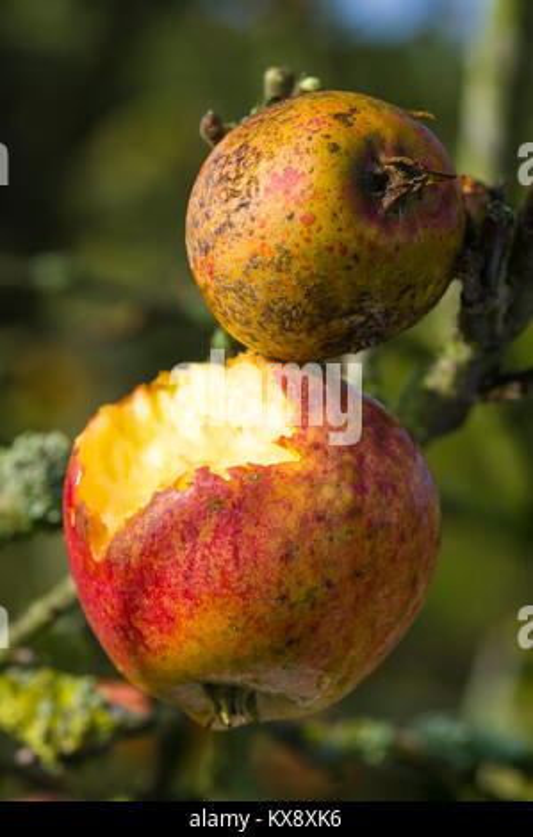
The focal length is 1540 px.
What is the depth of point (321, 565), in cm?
29.0
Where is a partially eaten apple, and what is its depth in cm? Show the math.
Pixel: (246, 540)
Opposite edges: (68, 469), (418, 608)
Span in the image = sqrt((418 - 68)^2 + (608 - 469)^2) = 377 px
Real span ≈ 7.3 cm
Depth = focal length * real span / span in the image = 1540 * 7.3 / 377 = 29.8 cm
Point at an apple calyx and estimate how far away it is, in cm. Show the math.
Pixel: (403, 178)
Opposite edges: (375, 184), (455, 175)
Span in the image = sqrt((455 - 375)^2 + (184 - 175)^2) = 81 px
Real span ≈ 1.5 cm
Depth = focal length * real span / span in the image = 1540 * 1.5 / 81 = 28.5 cm
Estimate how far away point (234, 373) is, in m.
0.318
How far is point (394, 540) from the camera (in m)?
0.298
